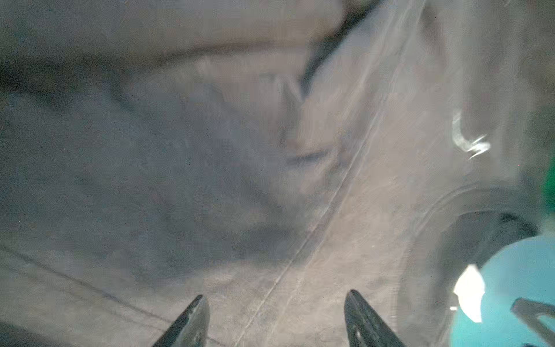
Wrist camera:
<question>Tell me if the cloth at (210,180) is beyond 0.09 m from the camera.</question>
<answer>Yes</answer>
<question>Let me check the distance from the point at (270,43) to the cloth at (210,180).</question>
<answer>About 0.088 m</answer>
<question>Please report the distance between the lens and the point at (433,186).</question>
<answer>About 0.166 m</answer>
